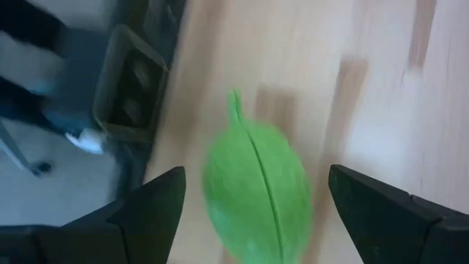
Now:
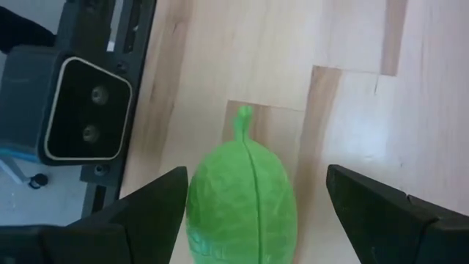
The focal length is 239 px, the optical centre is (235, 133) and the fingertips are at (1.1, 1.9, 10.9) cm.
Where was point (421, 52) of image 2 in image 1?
[447, 52]
